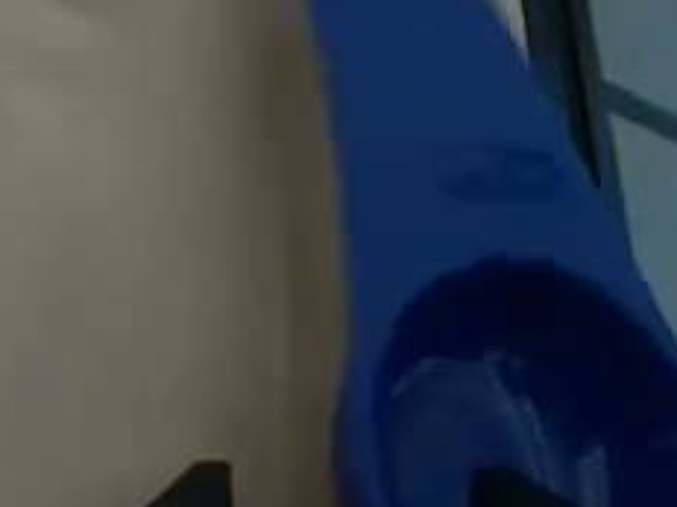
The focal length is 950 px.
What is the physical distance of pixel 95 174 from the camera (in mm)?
126

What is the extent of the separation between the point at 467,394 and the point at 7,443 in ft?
0.18

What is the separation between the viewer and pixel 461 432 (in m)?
0.12

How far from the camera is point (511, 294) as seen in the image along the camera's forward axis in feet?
0.40

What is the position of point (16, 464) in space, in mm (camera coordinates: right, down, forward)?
(-36, 24, 103)

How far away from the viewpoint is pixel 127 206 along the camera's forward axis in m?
0.13

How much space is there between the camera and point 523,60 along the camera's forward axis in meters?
0.14

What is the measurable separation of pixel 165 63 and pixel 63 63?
0.02 m

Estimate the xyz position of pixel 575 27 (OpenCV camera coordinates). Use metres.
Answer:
(0.047, -0.045, 0.199)

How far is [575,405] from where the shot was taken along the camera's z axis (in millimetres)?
122

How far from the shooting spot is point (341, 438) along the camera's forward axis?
10.7cm

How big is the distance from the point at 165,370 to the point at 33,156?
0.03 metres

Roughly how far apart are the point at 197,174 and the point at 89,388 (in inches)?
1.47

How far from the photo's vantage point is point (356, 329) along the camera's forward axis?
0.11 m

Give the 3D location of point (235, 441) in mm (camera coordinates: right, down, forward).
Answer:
(-13, 24, 120)

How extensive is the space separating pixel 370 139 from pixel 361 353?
31mm

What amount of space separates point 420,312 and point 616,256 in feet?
0.09

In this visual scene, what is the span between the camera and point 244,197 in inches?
5.43
